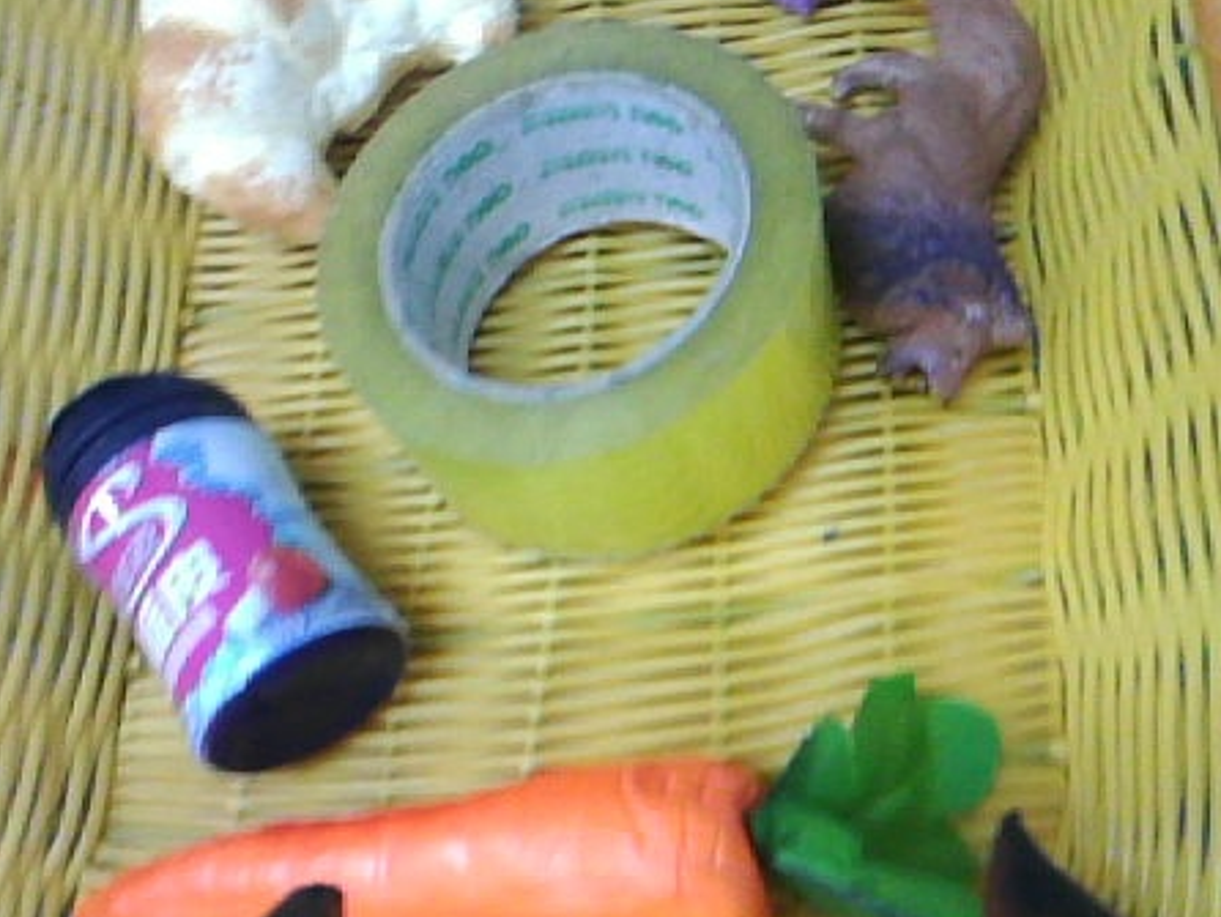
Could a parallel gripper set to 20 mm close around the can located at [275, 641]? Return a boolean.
False
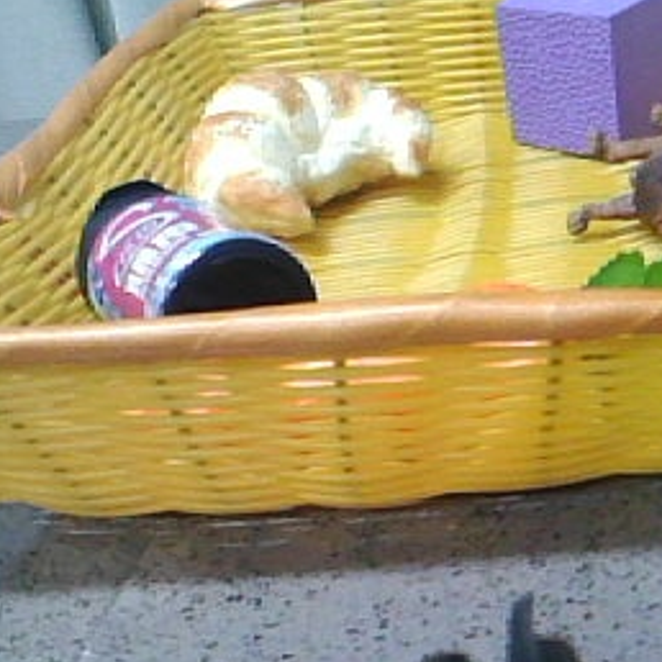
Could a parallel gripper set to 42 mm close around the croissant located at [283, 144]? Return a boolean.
False
